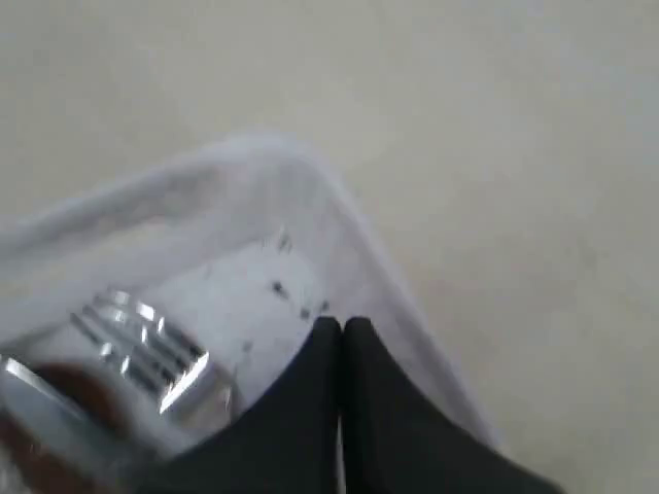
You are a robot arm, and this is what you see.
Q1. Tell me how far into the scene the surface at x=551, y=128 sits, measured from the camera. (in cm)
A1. 24.2

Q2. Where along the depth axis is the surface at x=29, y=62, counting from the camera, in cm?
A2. 23.3

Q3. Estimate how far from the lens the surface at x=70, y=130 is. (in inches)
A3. 8.9

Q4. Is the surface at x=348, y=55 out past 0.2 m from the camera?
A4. yes

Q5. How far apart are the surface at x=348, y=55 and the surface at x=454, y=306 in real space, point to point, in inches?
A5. 5.1

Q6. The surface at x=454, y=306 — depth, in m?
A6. 0.218

